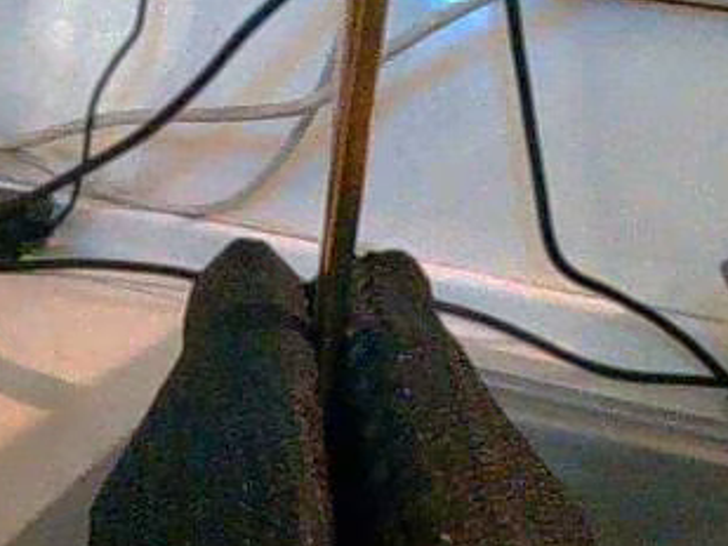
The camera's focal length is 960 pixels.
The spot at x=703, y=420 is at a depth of 47.2 cm.
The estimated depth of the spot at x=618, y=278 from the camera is 52.8 cm.
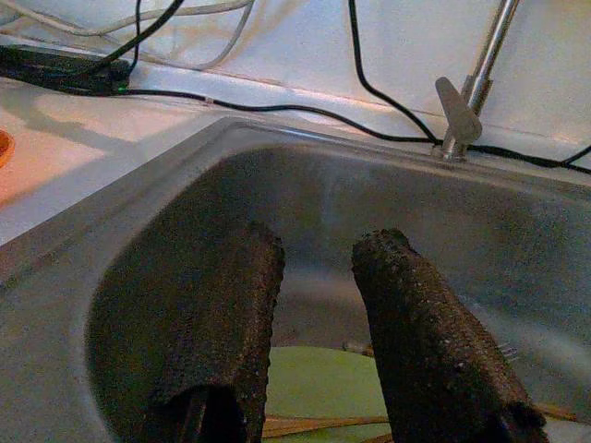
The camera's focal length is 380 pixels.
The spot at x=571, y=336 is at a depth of 40.4 cm.
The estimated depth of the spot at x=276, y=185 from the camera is 37.3 cm.
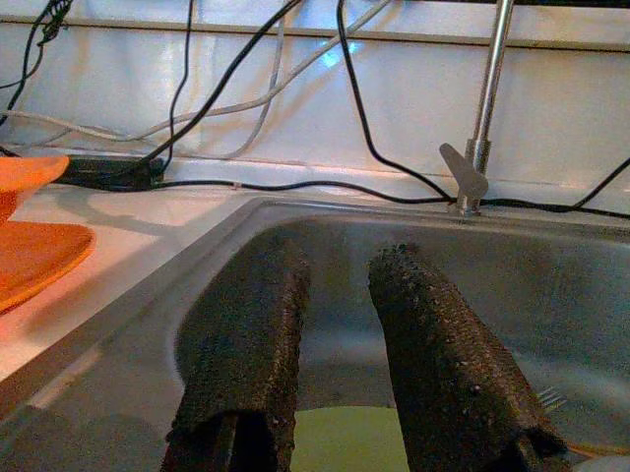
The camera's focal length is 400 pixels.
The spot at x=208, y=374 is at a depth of 6.2 cm.
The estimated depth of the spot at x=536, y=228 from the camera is 44.3 cm.
